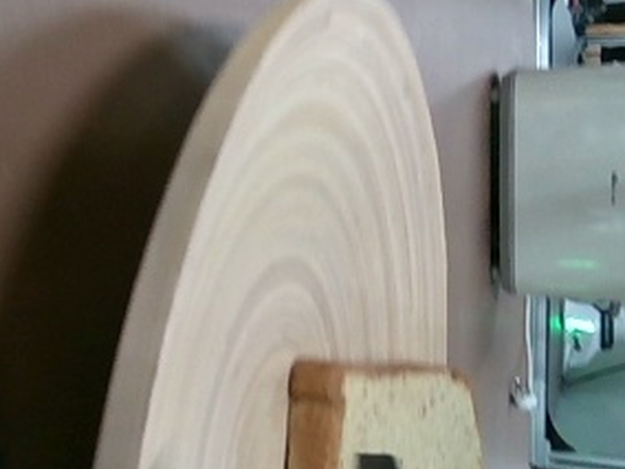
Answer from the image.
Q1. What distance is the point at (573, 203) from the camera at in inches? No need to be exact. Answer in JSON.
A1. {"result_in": 35}

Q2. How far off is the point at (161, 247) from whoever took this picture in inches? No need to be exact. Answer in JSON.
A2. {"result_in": 6}

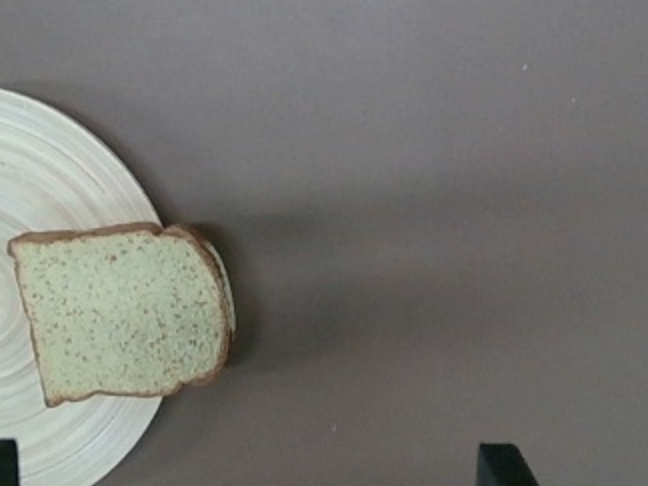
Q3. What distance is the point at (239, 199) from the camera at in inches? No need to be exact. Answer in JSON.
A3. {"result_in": 21}

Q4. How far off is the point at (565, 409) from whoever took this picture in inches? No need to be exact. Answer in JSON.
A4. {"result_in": 22}

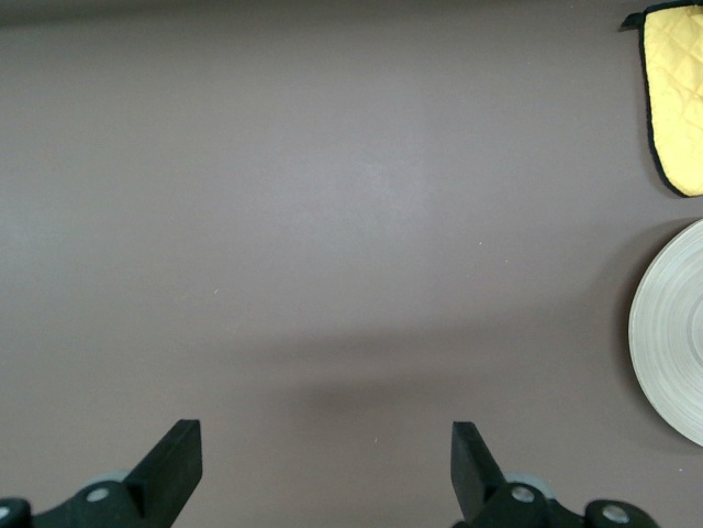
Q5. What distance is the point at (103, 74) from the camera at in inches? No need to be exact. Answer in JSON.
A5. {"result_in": 21}

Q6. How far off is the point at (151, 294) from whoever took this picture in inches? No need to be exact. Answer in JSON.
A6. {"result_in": 21}

